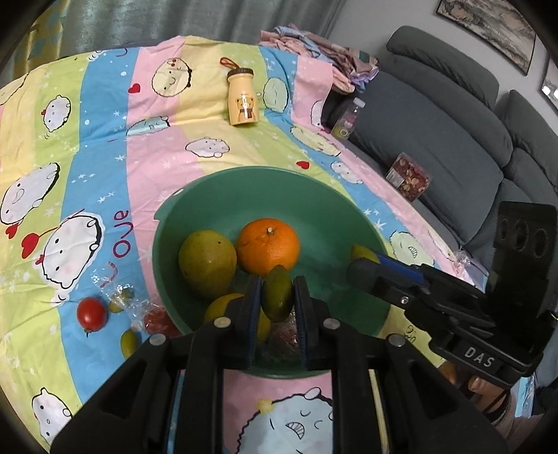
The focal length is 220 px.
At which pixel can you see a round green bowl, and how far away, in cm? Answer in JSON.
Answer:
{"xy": [174, 224], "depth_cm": 16.4}

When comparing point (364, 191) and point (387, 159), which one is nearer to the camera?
point (364, 191)

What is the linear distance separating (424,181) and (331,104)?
44.3 centimetres

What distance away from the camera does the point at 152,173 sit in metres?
0.272

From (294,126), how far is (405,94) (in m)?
0.478

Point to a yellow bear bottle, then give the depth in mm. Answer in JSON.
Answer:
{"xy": [242, 98], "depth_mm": 403}

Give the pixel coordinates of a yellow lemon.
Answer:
(223, 307)

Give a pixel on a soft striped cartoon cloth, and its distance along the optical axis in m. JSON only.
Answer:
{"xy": [105, 147], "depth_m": 0.288}

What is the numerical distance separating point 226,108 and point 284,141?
17.0cm

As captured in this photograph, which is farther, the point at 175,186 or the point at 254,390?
the point at 175,186

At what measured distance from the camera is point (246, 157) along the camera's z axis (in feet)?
1.196

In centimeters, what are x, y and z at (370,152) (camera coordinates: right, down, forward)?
(31.1, -26.2, 65.6)

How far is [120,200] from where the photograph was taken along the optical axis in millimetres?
228

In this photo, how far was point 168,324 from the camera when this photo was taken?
0.145 m

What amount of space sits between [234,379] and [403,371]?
0.152 m

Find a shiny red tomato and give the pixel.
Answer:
(91, 313)

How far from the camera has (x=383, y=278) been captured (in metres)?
0.105

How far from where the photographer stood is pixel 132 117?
1.078 feet

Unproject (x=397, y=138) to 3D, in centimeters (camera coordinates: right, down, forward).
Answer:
(38.0, -28.9, 57.4)

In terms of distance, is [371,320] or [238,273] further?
[238,273]

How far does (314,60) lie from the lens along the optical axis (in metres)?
0.508

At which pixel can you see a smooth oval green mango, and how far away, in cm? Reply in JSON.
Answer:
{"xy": [208, 267], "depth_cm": 16.9}

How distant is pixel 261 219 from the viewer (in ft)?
0.717
